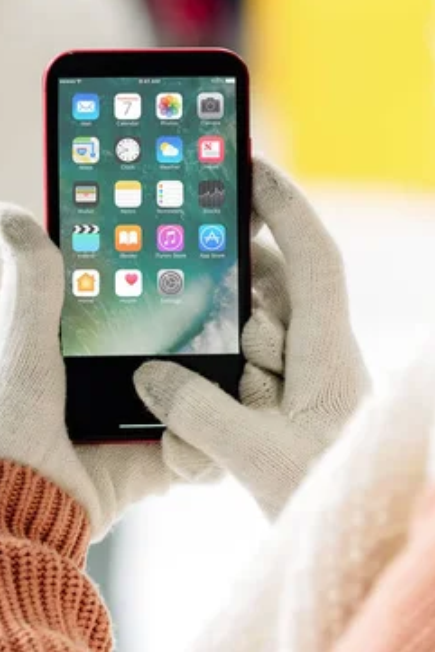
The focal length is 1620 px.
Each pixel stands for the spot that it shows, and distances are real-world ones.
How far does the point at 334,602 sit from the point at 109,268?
1.19 ft

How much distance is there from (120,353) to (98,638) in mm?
179

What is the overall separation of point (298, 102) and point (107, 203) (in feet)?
12.0

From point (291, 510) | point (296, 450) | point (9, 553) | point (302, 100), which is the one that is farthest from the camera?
point (302, 100)

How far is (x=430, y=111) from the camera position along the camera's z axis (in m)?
4.22

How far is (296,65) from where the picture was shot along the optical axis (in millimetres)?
4465

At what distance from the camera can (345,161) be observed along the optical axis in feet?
14.5

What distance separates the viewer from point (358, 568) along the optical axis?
1.76 ft

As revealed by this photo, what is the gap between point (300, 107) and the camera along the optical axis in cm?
446

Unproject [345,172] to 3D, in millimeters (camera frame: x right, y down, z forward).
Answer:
(351, -419, 4435)

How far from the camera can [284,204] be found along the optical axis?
86 centimetres

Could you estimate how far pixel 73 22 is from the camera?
7.55 feet

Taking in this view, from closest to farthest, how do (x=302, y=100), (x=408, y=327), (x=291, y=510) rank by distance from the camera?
(x=291, y=510), (x=408, y=327), (x=302, y=100)

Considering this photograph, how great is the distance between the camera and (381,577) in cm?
53

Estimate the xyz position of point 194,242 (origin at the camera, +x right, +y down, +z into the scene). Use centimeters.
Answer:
(-1, -4, 86)

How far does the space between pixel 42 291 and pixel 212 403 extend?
0.10 meters

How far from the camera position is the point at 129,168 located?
87cm

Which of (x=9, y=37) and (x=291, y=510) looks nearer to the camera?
(x=291, y=510)

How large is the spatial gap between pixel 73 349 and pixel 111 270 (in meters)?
0.05

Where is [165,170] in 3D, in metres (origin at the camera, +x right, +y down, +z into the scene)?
(-0.03, -0.08, 0.86)

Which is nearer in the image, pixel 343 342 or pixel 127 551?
pixel 343 342

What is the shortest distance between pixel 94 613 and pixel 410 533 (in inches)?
8.8

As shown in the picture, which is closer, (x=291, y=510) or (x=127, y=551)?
(x=291, y=510)
